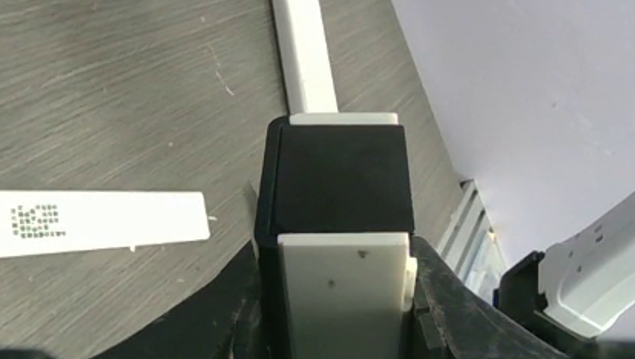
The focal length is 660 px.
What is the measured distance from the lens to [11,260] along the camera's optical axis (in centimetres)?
28.9

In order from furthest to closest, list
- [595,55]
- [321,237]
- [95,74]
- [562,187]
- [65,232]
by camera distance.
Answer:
[562,187] > [595,55] > [95,74] > [65,232] > [321,237]

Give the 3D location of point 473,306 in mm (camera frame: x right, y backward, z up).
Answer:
(23, -98, -19)

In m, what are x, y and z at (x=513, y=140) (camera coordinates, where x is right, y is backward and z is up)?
(0.242, -0.807, 0.049)

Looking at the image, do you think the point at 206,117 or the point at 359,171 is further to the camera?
the point at 206,117

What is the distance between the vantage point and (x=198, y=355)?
0.264ft

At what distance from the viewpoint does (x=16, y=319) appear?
0.284 meters

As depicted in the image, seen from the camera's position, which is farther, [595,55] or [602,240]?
[595,55]

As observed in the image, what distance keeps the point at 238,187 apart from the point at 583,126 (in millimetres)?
501

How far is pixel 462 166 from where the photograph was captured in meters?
0.843

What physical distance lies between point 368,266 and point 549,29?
710 millimetres

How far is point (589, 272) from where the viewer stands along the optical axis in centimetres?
47.2

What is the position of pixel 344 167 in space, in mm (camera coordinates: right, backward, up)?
(5, -112, 2)

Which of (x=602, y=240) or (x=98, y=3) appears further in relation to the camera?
(x=602, y=240)

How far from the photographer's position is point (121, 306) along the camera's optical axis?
0.333 meters

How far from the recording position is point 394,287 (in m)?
0.107

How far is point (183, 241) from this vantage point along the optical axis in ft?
1.249

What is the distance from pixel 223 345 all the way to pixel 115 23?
12.89 inches

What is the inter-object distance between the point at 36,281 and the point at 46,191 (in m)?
0.042

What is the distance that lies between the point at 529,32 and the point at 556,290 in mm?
367

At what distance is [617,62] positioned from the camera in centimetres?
72.7

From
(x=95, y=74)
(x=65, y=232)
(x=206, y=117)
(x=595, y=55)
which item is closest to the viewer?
(x=65, y=232)

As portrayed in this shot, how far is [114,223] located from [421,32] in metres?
0.544
